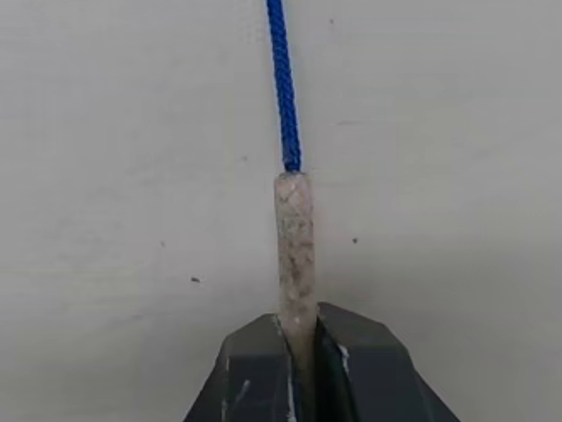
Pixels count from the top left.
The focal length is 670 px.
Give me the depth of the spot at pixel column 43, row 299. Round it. Roughly 10 cm.
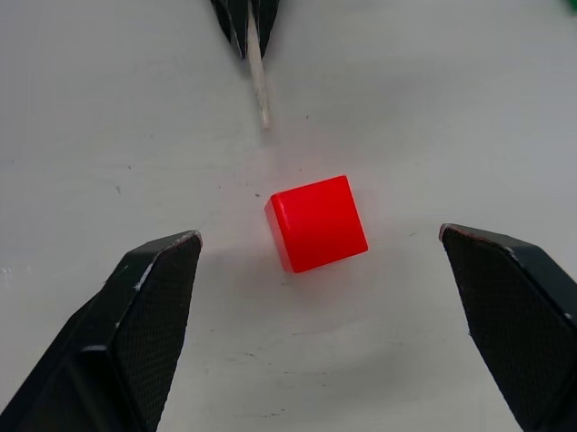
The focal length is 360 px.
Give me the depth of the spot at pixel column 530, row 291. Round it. Roughly 6 cm.
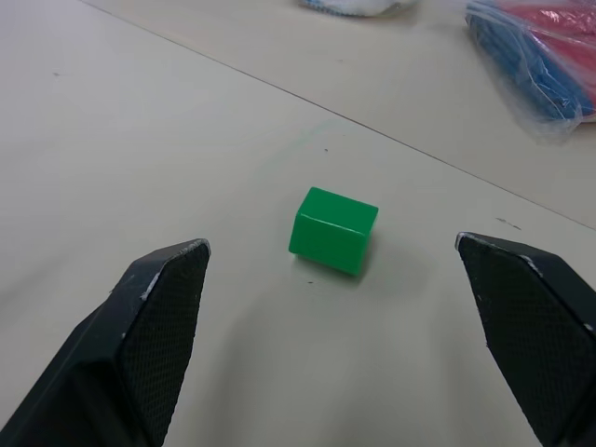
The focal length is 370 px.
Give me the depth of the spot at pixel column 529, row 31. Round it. Roughly 24 cm.
